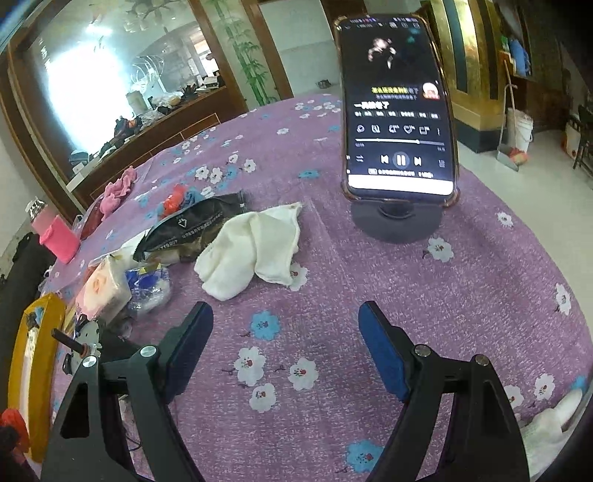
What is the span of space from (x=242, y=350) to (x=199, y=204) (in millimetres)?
143

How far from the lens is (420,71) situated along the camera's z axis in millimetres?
98

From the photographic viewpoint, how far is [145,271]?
0.606 ft

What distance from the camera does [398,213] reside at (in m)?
0.171

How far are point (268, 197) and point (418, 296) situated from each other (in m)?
0.178

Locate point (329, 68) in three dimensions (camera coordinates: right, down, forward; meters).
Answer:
(0.723, -2.811, 2.844)

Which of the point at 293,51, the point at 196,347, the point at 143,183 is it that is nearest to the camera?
the point at 196,347

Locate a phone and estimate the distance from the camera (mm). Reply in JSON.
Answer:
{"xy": [398, 108], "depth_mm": 112}

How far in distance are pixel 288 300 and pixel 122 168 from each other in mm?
1306

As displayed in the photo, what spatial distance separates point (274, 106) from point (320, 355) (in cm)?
57.2

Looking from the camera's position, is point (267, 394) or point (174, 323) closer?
point (267, 394)

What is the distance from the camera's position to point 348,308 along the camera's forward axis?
0.137m

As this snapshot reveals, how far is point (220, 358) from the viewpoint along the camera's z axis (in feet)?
0.452

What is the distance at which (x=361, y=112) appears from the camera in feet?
0.408

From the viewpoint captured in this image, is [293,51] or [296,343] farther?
[293,51]

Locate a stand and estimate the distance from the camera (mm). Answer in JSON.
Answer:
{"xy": [397, 223], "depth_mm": 169}

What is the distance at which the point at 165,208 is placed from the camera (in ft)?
0.835

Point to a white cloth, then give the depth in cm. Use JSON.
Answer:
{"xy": [256, 245], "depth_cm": 15.7}

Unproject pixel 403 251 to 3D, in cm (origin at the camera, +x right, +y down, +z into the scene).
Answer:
(8.7, 0.6, 15.1)

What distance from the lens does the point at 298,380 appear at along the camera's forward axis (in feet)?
0.378
